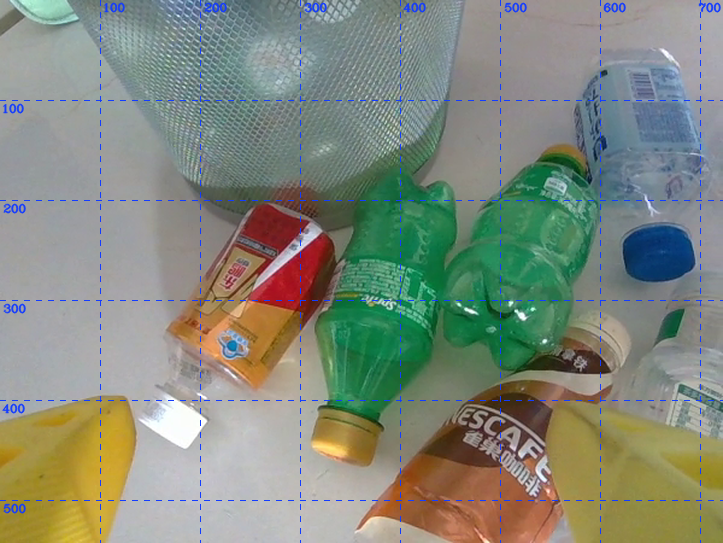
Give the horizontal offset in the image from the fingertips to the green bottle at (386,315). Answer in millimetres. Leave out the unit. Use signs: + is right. 22
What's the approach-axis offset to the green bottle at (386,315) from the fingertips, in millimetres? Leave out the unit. 118
